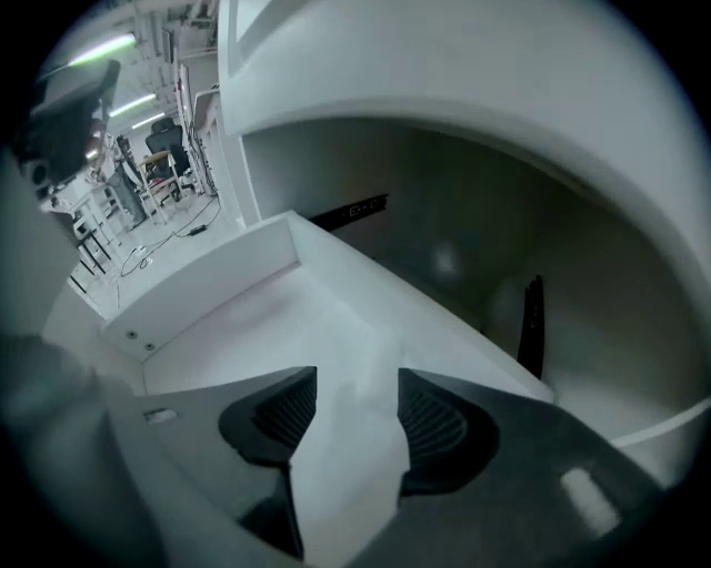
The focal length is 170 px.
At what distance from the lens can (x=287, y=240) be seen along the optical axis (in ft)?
0.69

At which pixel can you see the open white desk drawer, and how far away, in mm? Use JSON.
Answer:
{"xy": [212, 292], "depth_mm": 166}

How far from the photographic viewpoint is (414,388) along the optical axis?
77 millimetres

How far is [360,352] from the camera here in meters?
0.16

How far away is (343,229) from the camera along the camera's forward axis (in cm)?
30.0

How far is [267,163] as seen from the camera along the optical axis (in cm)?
16.3

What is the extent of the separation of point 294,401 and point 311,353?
9.0 cm

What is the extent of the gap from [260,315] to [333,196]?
0.20 meters

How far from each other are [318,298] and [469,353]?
6.41 inches

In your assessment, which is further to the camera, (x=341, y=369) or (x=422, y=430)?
(x=341, y=369)

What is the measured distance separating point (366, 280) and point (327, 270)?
0.199ft

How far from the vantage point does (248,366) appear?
14.0 cm

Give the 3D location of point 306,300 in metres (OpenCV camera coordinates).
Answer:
(-0.061, 0.020, 0.197)

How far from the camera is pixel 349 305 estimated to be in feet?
0.62

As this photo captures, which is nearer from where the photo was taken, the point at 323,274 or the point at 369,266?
the point at 369,266

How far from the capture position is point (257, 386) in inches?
2.25

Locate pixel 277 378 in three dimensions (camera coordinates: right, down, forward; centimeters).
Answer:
(-3.8, 4.5, 6.9)

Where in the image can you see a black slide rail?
(532, 323)

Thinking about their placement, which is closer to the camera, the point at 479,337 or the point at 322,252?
the point at 479,337
